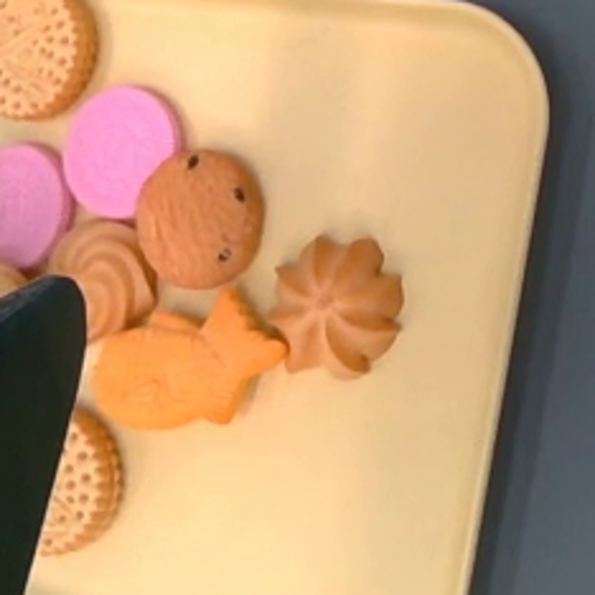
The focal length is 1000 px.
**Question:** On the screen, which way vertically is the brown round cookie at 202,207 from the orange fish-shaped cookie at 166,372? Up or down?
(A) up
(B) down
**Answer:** A

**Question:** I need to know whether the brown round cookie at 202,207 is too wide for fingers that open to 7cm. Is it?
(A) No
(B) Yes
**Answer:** A

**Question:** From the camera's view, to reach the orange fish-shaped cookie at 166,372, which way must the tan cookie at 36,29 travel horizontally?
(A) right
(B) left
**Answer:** A

